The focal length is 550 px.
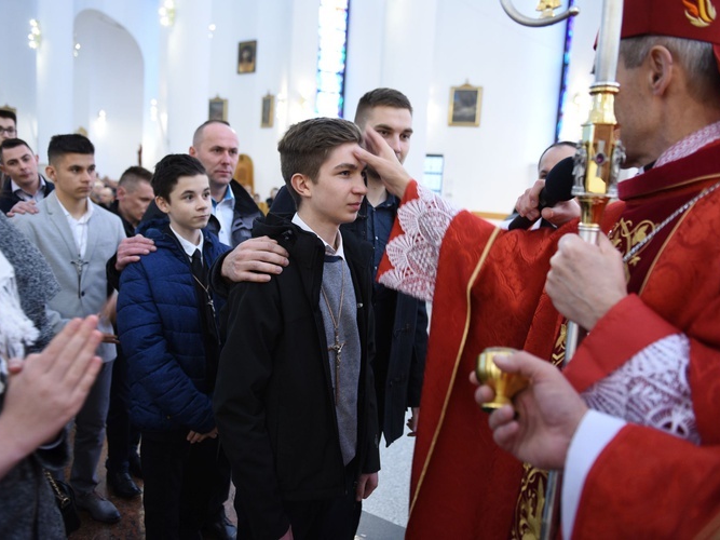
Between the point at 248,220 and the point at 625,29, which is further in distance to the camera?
the point at 248,220

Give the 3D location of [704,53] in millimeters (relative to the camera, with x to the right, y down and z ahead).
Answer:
(718, -452, 1172)

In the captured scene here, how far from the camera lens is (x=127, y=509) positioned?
287 centimetres

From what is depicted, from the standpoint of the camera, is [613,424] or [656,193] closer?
[613,424]

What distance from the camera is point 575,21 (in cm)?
1499

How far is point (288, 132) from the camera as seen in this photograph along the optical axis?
1.92 m

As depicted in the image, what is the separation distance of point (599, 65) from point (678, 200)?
40cm

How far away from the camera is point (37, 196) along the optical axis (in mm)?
3845

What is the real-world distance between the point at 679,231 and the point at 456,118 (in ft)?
52.1

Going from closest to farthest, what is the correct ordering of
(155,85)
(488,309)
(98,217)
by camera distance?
(488,309)
(98,217)
(155,85)

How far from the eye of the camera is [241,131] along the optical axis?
16491 millimetres

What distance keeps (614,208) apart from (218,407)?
4.07 feet

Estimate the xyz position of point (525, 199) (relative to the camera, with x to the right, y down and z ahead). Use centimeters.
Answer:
(50, -21, 168)

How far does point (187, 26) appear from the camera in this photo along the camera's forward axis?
32.3 ft

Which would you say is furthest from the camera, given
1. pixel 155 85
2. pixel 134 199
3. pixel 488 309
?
pixel 155 85

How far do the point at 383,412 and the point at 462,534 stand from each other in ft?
2.56

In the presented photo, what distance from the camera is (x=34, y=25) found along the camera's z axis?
37.4ft

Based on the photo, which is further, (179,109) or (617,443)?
(179,109)

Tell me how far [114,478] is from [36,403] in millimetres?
2443

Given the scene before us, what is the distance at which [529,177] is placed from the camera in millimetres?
16040

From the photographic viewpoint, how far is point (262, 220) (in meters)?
1.81

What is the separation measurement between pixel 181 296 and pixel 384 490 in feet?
5.48

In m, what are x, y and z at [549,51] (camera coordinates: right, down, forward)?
(5.38, -6.20, 15.78)
